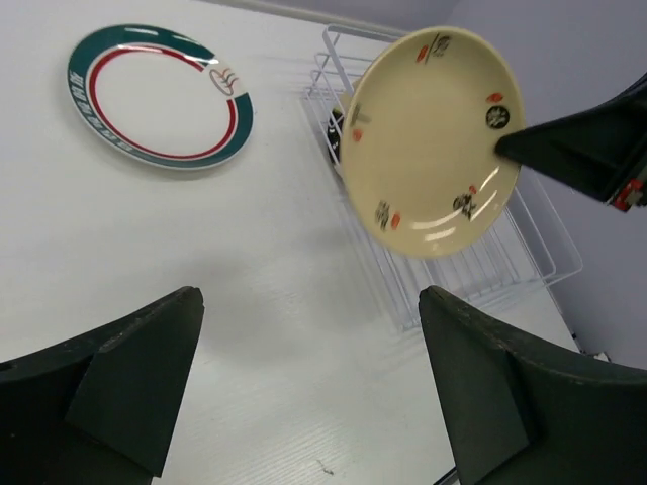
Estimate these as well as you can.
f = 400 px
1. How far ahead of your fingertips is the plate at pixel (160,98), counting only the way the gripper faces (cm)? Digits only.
33.9
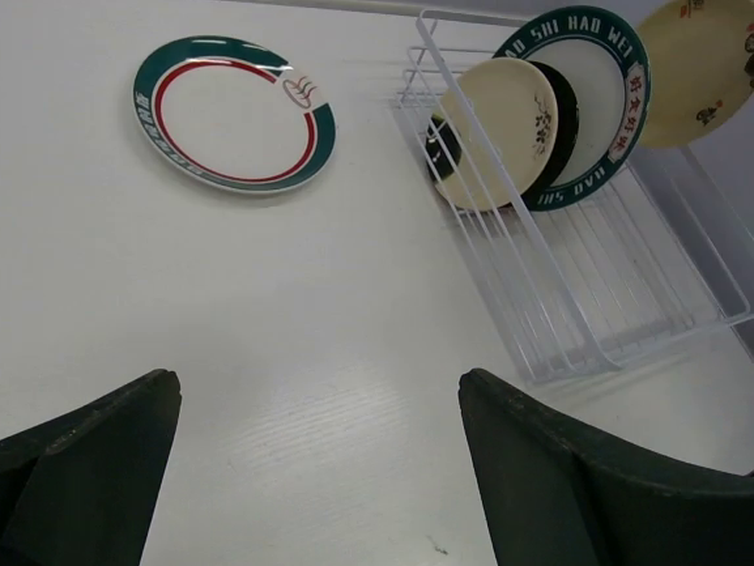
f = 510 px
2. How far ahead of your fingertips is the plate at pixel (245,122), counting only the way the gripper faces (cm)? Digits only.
39.6
